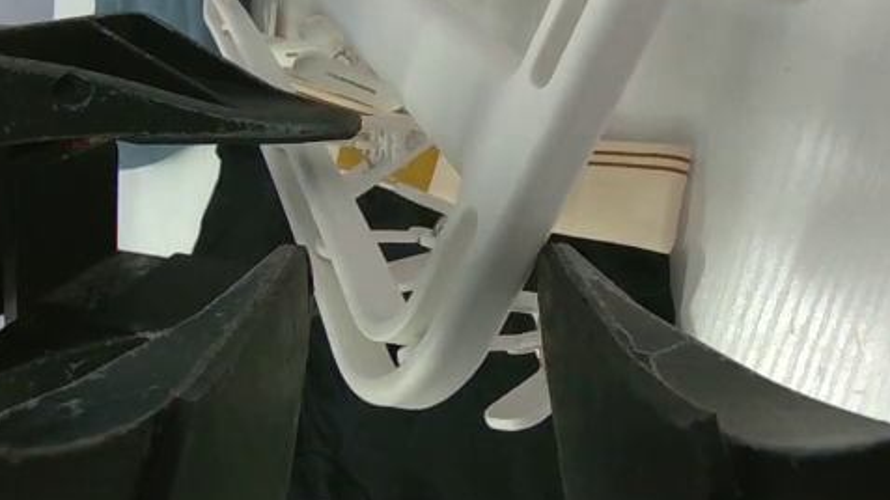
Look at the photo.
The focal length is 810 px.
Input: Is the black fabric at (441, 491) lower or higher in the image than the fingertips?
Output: In the image, the black fabric at (441, 491) appears lower than the fingertips.
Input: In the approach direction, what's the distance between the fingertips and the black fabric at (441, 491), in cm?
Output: 2.9 centimetres in the pointing direction.
